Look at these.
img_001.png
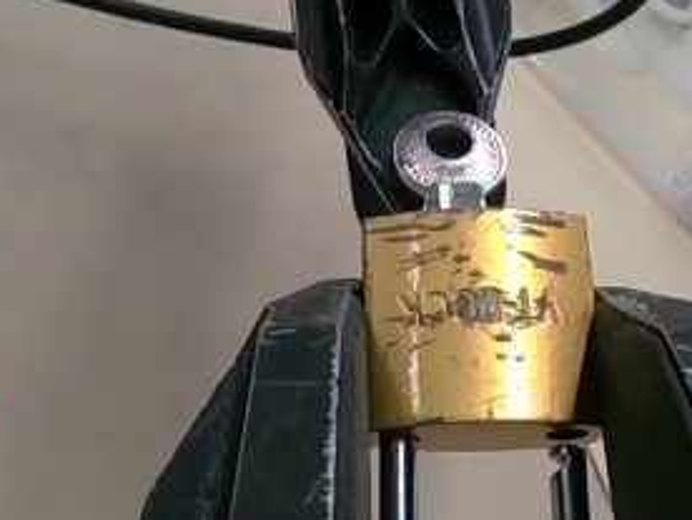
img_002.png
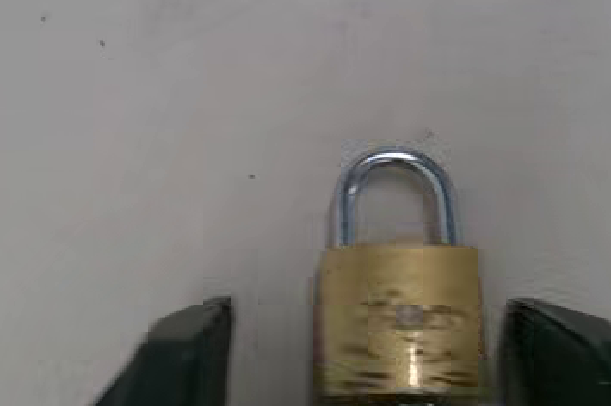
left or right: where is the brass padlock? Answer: Right
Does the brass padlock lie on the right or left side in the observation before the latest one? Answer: Right
